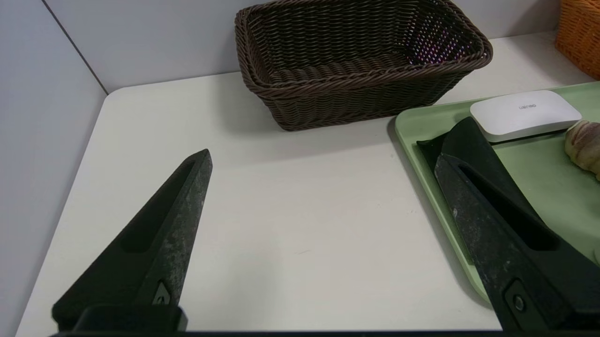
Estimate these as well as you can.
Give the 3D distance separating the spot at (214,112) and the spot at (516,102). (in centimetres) 41.5 centimetres
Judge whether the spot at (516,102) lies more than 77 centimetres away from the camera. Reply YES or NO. NO
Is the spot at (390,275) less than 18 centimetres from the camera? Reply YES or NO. NO
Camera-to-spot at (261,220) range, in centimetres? 33.8 centimetres
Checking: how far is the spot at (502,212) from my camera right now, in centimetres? 8.6 centimetres
